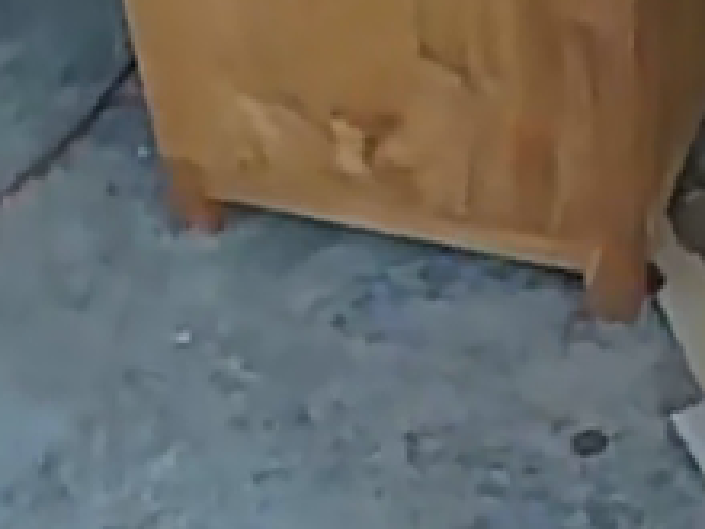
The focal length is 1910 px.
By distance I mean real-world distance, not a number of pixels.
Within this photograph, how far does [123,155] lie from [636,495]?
70.6 cm

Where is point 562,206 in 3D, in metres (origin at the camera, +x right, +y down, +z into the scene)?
(0.192, -0.053, 1.741)

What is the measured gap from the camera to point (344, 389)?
70.38 inches

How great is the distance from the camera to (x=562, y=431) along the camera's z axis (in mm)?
1735

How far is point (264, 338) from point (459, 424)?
8.80 inches

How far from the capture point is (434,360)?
1807 millimetres

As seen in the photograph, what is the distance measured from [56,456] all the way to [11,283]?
21.8 centimetres

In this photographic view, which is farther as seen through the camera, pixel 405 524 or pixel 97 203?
pixel 97 203

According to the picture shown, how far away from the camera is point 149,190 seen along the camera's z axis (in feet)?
6.556

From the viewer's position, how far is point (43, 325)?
1928 mm

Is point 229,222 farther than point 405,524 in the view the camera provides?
Yes

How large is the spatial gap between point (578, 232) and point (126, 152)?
547 millimetres

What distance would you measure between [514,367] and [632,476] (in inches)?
6.62

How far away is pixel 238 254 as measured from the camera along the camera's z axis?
6.367 ft

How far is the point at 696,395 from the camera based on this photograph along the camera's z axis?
1715 mm

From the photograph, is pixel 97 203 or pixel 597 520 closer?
pixel 597 520

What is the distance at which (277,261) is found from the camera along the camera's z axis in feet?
6.334

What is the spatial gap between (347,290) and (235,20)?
0.322m

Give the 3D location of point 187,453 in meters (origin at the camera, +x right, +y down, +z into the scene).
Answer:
(-0.153, 0.175, 1.770)

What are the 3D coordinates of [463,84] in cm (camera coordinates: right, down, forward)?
(10.0, -16.2, 172.2)

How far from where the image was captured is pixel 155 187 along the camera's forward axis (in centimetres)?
199.1
